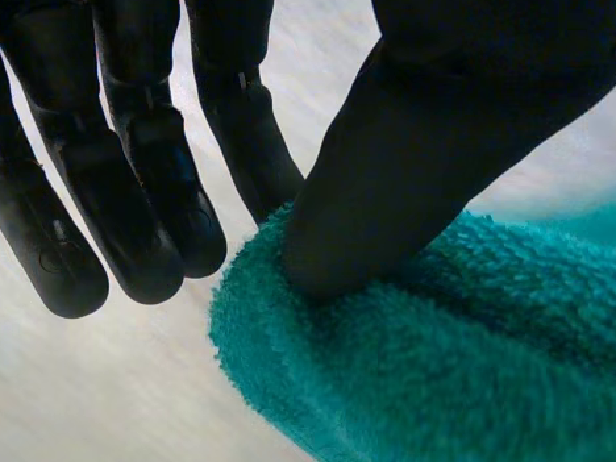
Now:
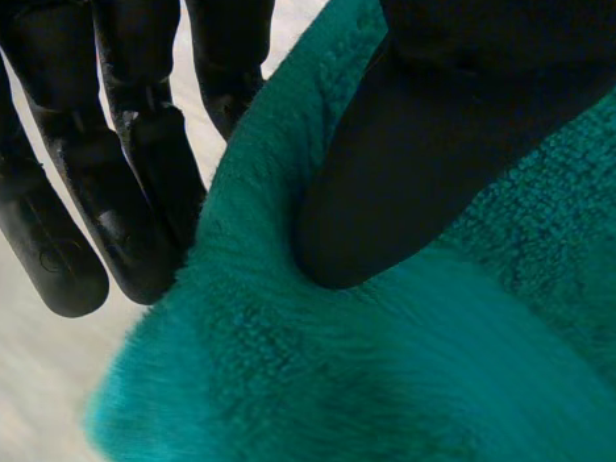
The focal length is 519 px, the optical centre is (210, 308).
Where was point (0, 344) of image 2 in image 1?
out of view
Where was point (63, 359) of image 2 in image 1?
out of view
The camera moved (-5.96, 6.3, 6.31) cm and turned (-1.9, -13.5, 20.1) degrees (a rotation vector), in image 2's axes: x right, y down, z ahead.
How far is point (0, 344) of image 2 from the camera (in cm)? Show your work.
Match in image 1: out of view, so can't triangulate
Depth by eye ≈ 74.8 cm
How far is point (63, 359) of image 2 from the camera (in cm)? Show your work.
Match in image 1: out of view, so can't triangulate
Depth by eye ≈ 69.7 cm
